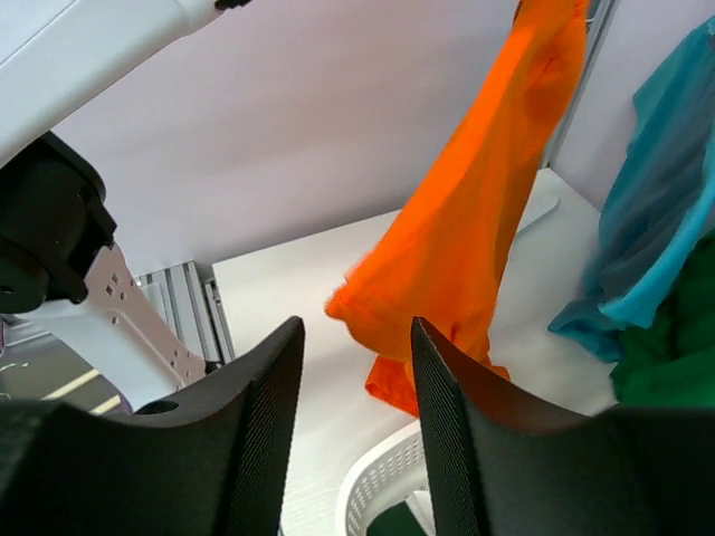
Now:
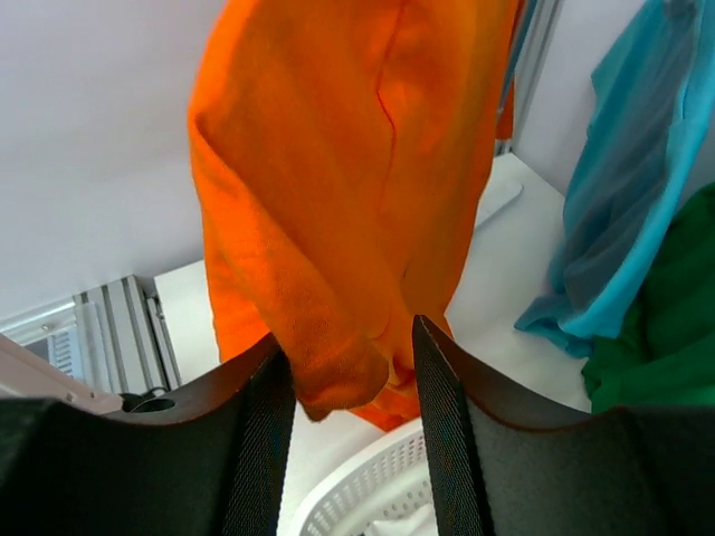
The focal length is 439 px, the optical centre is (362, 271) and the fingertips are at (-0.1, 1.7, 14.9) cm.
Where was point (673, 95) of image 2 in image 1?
[712, 116]
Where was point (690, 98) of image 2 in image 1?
out of view
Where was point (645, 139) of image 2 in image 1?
[684, 154]
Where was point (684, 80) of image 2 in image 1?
out of view
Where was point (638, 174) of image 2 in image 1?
[676, 184]
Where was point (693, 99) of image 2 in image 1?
out of view
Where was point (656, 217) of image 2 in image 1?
[692, 219]
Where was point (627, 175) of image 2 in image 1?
[666, 185]
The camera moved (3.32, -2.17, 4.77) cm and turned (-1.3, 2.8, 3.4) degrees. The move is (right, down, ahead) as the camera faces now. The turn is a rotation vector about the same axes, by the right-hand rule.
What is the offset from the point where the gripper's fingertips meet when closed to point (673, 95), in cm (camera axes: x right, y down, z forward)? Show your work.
Match in image 1: (712, 116)
Lens distortion: small
With the camera's turn undone = (712, 116) rotated by (1.3, -2.8, -3.4) degrees = (671, 91)
Shift in y = 91 - 95 = -4 px, too small to triangulate
Estimated depth ≈ 26.9 cm
Right of the camera ≈ 19.4 cm
Down from the camera ≈ -11.0 cm
From the fingertips = (right, down, depth) - fingertips = (19.4, -11.0, 26.9) - (-0.1, 1.7, 14.9) = (19.5, -12.7, 12.0) cm
Between the fingers? no
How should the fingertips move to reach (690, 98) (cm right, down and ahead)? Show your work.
Match in image 1: out of view, so can't triangulate
Estimated depth ≈ 25.5 cm
Right of the camera ≈ 19.4 cm
Down from the camera ≈ -10.2 cm
From the fingertips = (right, down, depth) - fingertips = (19.4, -10.2, 25.5) - (-0.1, 1.7, 14.9) = (19.5, -11.9, 10.6) cm
Between the fingers? no
